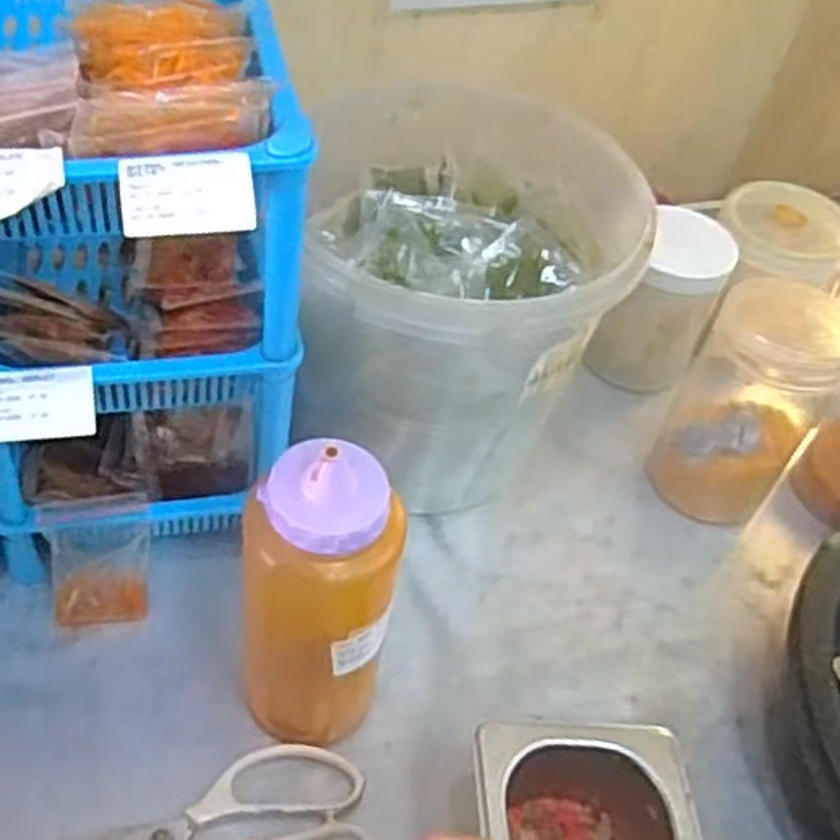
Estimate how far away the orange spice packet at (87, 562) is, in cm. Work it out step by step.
Edges: (92, 500), (92, 626)
True span ≈ 8.4 cm
Span in the image = 626 − 500 = 126 px
Focal length ≈ 960 px
Depth = focal length × true span ÷ span in the image = 960 × 8.4 ÷ 126 = 64.0 cm
